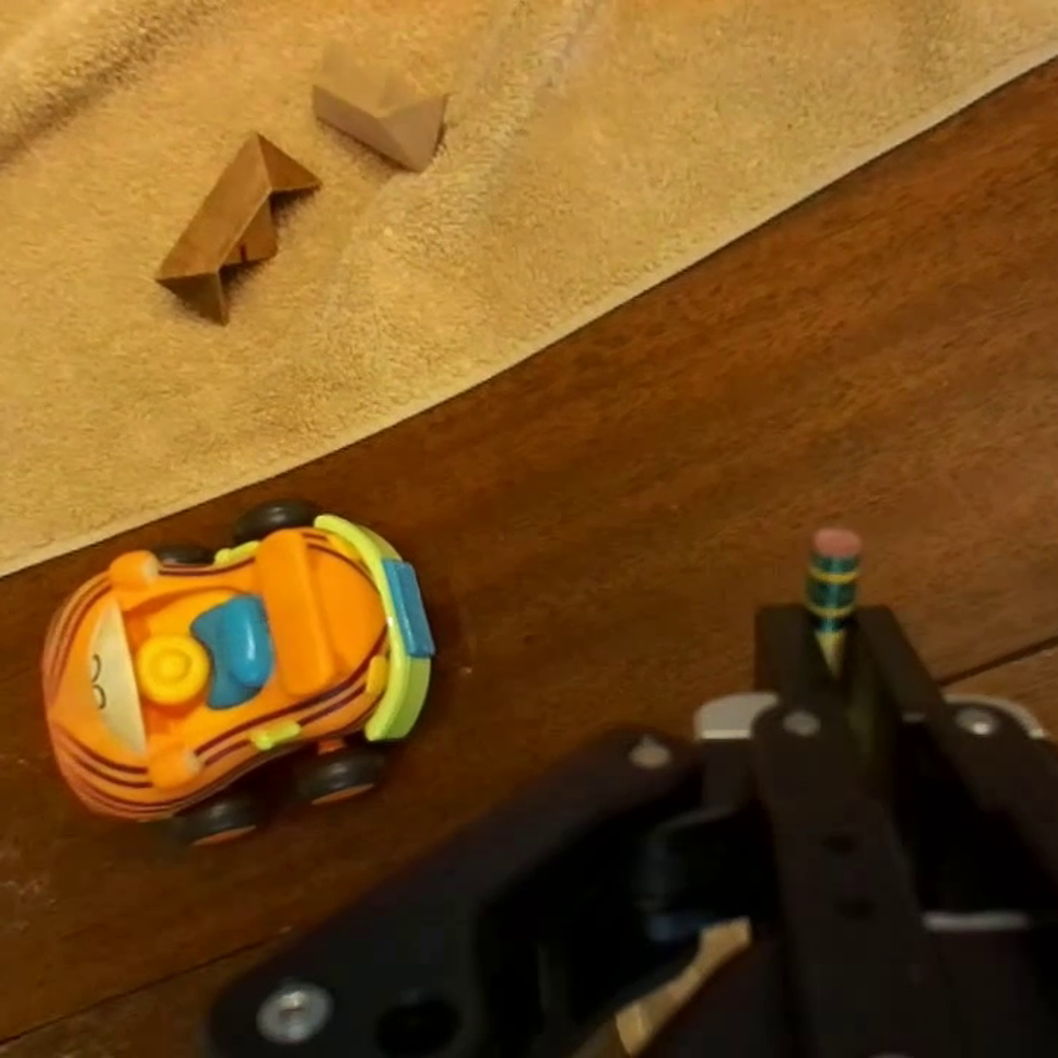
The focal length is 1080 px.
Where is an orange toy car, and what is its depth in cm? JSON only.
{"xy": [235, 669], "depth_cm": 30.5}
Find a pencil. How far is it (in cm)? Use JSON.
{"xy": [832, 584], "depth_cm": 16.4}
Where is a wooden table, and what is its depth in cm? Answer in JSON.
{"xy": [603, 485], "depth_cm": 35.5}
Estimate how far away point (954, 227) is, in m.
0.34
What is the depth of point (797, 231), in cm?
35.2
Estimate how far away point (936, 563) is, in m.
0.32
